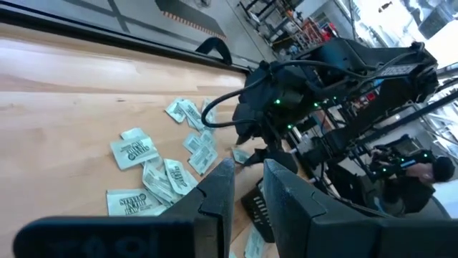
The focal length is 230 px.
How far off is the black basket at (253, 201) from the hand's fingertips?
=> That's about 30.6 cm.
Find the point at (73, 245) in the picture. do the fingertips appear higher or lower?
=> In the picture, the fingertips appear higher than the point at (73, 245).
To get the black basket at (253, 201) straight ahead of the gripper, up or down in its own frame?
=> It's down in the gripper's frame.
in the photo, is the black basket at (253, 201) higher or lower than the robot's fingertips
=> The black basket at (253, 201) is lower in the photo.
